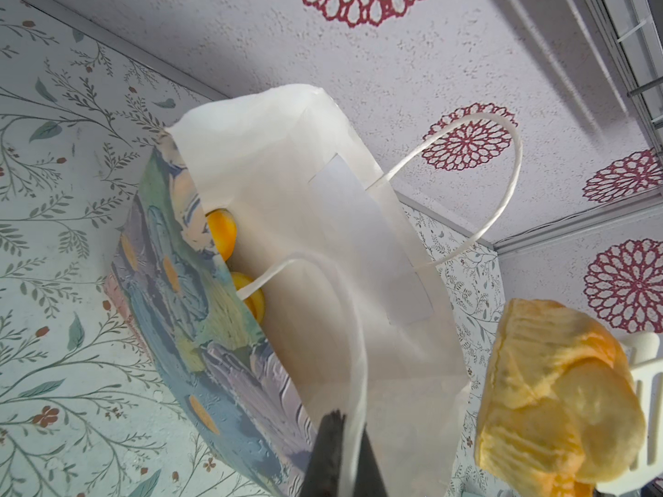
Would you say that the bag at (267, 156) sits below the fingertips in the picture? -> No.
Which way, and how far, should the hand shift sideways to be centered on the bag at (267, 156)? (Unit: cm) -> It comes to 5.5 cm to the left.
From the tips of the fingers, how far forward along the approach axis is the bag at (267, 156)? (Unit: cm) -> Around 18.7 cm forward.
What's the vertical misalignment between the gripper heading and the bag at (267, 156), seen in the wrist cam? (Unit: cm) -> Shift 4.4 cm up to line up.
